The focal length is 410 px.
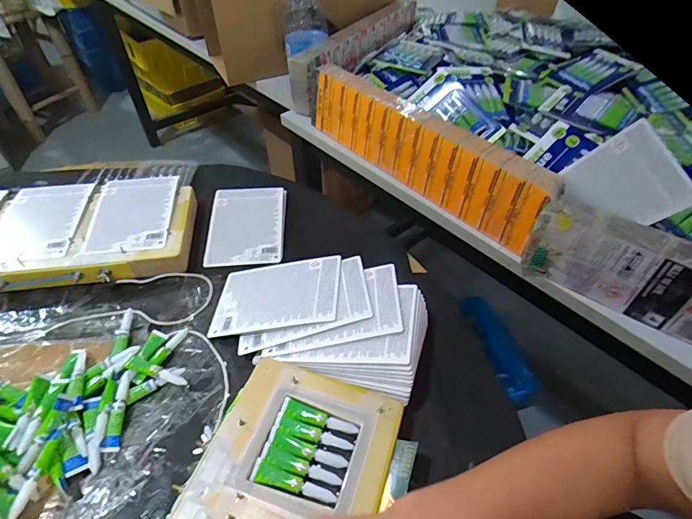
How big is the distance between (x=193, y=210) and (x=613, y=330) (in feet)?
2.085

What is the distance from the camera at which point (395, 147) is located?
2.381ft

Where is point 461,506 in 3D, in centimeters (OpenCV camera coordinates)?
(8.6, 18.4, 30.8)

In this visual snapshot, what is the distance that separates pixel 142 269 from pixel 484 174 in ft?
1.668

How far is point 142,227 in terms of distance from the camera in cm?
60.6

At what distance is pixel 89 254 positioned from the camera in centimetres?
57.8

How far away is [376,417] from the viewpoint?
424mm

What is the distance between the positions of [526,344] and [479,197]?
0.932 meters

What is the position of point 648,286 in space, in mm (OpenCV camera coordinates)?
(364, 32, 498)

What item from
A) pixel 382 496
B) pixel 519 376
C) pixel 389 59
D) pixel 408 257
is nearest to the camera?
pixel 382 496

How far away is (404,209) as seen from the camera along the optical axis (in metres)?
0.761

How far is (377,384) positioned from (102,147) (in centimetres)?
239.7

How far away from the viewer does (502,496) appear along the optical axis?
1.032 ft

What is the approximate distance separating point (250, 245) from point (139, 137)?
1957 millimetres

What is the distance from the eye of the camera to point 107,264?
572 mm

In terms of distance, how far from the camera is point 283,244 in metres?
0.638

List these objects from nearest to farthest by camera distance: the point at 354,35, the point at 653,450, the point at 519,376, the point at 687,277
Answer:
the point at 653,450 < the point at 687,277 < the point at 354,35 < the point at 519,376

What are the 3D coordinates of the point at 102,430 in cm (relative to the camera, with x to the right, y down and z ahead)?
(-25.5, 18.0, 43.4)

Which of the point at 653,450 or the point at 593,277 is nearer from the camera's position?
the point at 653,450

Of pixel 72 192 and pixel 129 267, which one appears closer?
pixel 129 267

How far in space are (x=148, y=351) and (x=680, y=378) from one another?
65.1 cm

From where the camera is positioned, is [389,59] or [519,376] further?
[519,376]

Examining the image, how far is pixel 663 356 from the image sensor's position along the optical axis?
0.510 meters
